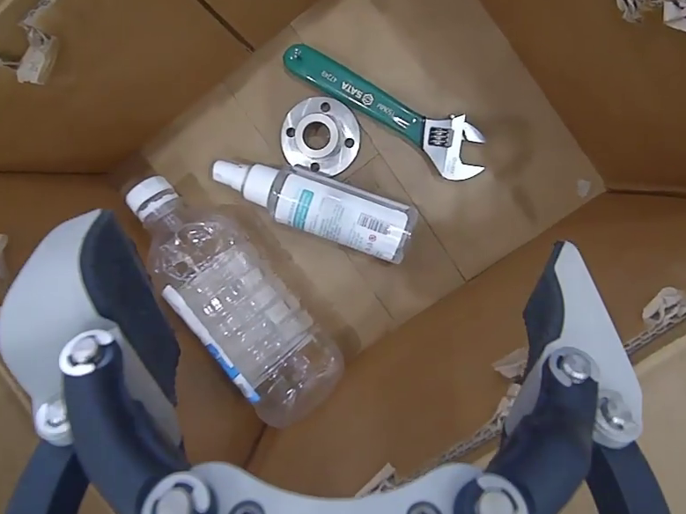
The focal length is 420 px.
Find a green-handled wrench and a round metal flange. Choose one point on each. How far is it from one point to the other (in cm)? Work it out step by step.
Green-handled wrench: at (389, 107), depth ≈ 28.6 cm
Round metal flange: at (320, 135), depth ≈ 30.3 cm
Gap across the image ≈ 5.0 cm
Depth gap = 30.3 - 28.6 = 1.7 cm
Straight-line distance = sqrt(gap across the image^2 + depth gap^2) = sqrt(5.0^2 + 1.7^2) = 5.3 cm
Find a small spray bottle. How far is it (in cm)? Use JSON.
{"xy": [320, 209], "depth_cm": 27.0}
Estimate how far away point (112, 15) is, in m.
0.184
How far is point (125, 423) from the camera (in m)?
0.071
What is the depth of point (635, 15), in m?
0.161
